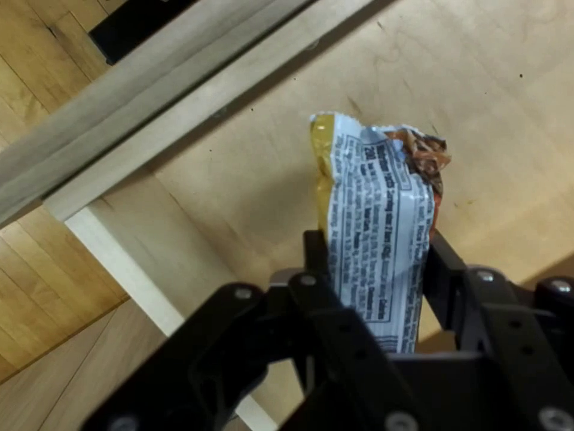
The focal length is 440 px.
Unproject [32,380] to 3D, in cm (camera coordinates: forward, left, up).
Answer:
(91.1, 52.4, -34.0)

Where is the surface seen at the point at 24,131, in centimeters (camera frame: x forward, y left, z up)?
(95.2, 57.0, 18.2)

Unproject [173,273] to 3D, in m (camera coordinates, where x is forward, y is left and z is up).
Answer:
(0.223, 0.058, -0.030)

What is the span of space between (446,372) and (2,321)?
1272 mm

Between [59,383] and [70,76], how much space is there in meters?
0.605

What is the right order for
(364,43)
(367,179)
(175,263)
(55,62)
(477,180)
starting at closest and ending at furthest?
(367,179)
(175,263)
(364,43)
(477,180)
(55,62)

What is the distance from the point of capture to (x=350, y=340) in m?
0.091

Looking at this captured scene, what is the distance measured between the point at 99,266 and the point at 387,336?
1.025 m

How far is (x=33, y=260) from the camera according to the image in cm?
104.9

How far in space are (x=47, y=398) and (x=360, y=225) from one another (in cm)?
80.8

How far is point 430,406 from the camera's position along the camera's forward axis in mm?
81

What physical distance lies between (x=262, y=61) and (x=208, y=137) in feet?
0.360

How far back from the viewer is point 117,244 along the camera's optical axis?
192 millimetres

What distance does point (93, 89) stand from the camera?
15.5cm

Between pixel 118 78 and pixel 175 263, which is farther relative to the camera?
pixel 175 263

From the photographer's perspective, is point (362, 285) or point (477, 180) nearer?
point (362, 285)

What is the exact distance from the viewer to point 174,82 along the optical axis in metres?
0.155

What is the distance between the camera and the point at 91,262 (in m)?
1.055

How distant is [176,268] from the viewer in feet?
0.748

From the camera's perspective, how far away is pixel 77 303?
3.569ft

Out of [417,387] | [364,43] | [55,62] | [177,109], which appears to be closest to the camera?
[417,387]

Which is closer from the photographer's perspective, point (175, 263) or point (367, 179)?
point (367, 179)

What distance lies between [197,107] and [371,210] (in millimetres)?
80
